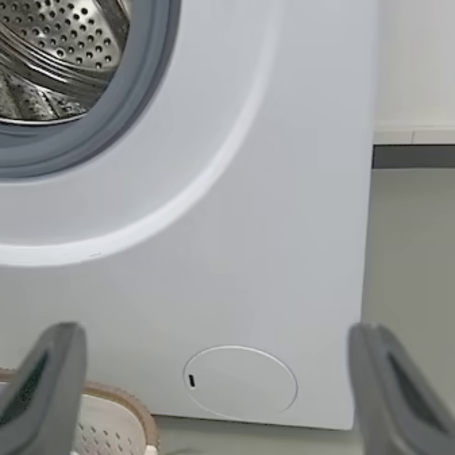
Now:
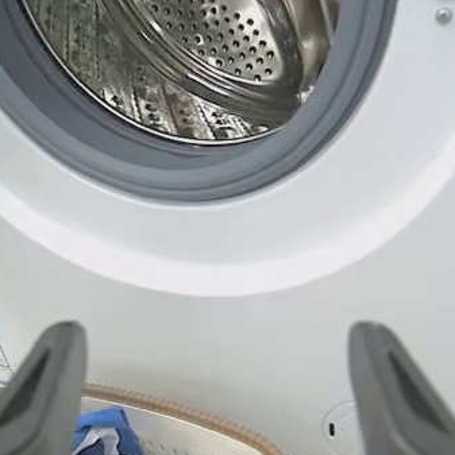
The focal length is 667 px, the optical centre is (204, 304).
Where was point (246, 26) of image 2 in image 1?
[81, 16]
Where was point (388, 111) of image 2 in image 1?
[190, 74]
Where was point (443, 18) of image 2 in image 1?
out of view
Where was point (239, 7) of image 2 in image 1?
out of view
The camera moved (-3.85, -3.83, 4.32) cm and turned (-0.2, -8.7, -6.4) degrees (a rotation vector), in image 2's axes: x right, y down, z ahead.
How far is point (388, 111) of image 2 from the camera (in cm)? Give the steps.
Same point in image 1: (190, 74)
Lens distortion: small
With the camera's turn undone = (190, 74) rotated by (0.2, 8.7, 6.4) degrees = (318, 74)
Parallax in x = 318 − 388 = -70 px
Pixels from centre = 318 − 204 = 114 px
Depth = (focal length × move right − pixels from centre × move ahead) / parallax = (667 × (-3.85) − 114 × 4.32) / (-70) = (-2567.95 − 492.48) / (-70) = -3060.43 / (-70) = 43.7 cm
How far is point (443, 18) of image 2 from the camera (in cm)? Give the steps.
Same point in image 1: out of view, so can't triangulate
Depth ≈ 38.3 cm
